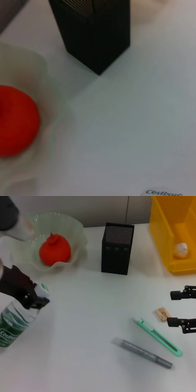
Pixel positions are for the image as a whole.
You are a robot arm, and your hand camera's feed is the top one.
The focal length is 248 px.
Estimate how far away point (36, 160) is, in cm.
28.4
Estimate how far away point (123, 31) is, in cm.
33.2
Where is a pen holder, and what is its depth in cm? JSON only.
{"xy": [95, 33], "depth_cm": 28.6}
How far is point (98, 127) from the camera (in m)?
0.325
